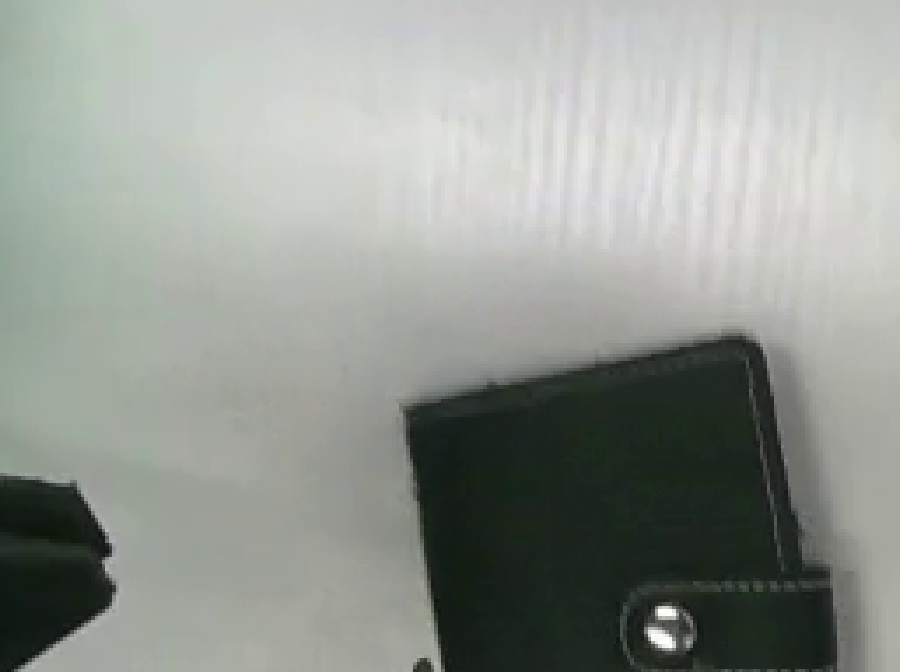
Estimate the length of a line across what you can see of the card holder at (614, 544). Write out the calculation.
Real span ~ 8.0 cm
Edge pixels: (447, 668), (831, 587)
Apparent span = sqrt((831 - 447)**2 + (668 - 587)**2) = 392 px
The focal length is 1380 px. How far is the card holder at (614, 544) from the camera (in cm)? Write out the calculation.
Distance from the camera = focal length * real span / apparent span = 1380 * 8.0 / 392 = 28.2 cm
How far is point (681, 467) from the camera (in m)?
0.258
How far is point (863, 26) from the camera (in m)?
0.251
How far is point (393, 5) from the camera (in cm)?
28.1
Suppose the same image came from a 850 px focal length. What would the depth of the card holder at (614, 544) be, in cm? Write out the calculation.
Distance from the camera = focal length * real span / apparent span = 850 * 8.0 / 392 = 17.3 cm
